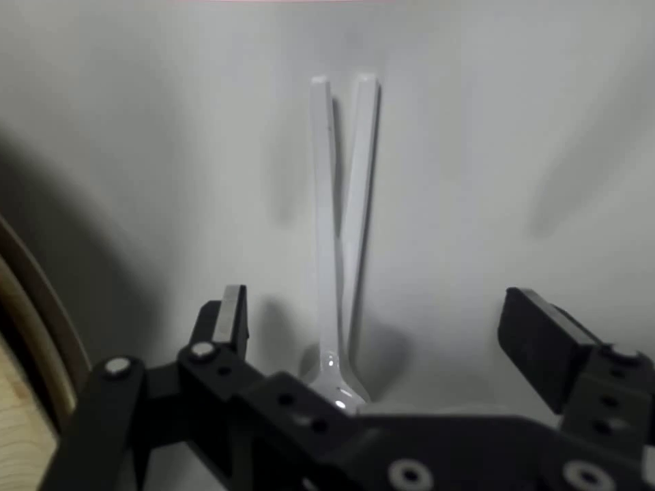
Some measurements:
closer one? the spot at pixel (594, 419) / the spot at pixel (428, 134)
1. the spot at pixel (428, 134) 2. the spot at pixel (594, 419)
2. the spot at pixel (594, 419)
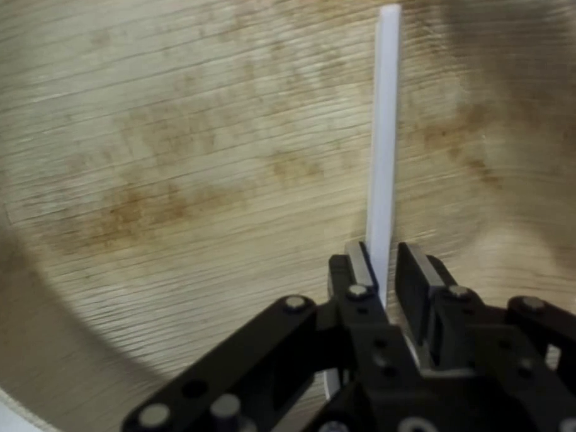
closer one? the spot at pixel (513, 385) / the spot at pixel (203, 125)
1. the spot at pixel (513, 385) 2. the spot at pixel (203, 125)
1. the spot at pixel (513, 385)
